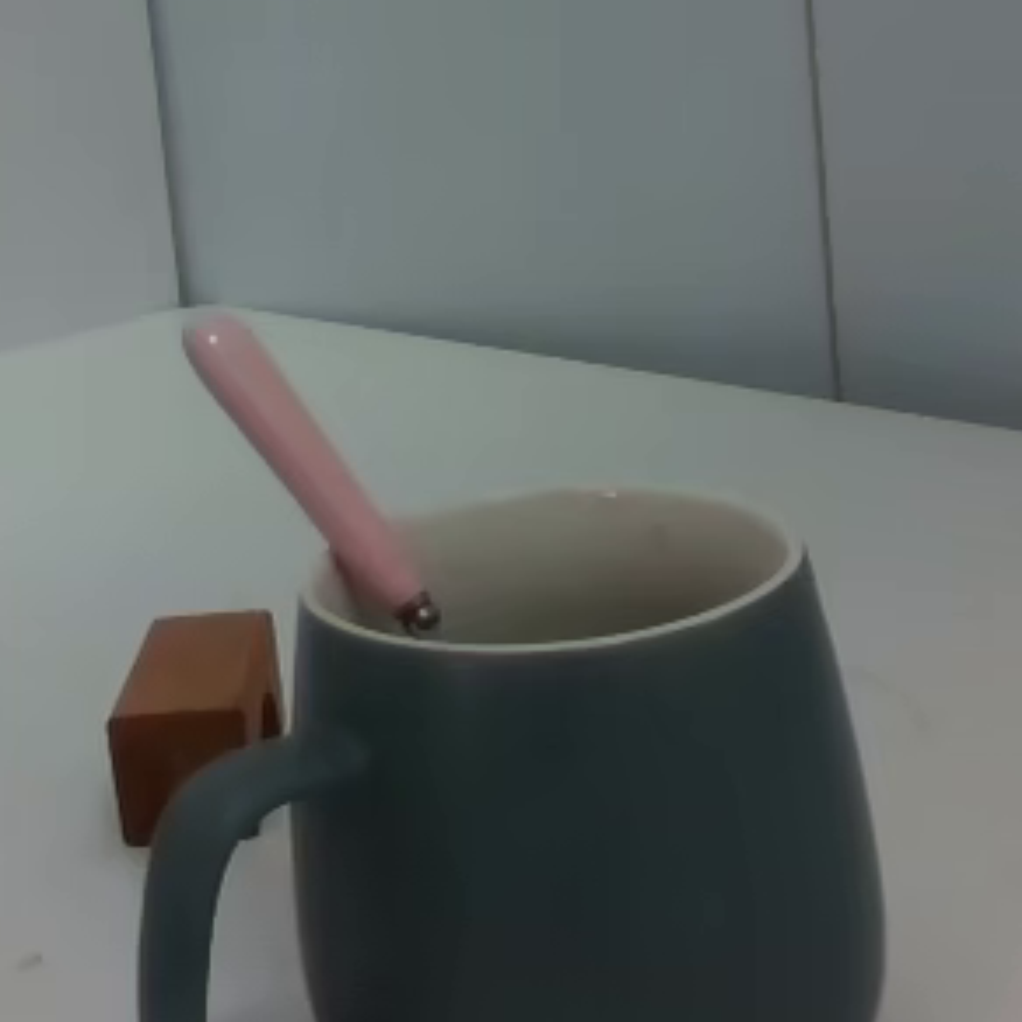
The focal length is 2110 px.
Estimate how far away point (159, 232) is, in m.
1.049
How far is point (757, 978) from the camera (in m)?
0.304
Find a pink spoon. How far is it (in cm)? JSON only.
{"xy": [386, 572], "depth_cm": 35.0}
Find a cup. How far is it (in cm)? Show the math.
Location: (586, 862)
Edge pixels: (166, 815), (866, 815)
Apparent span = 866 - 166 = 700 px
Real span ≈ 10.5 cm
Depth = focal length × real span / apparent span = 2110 × 10.5 / 700 = 31.6 cm
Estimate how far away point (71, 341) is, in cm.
101.9
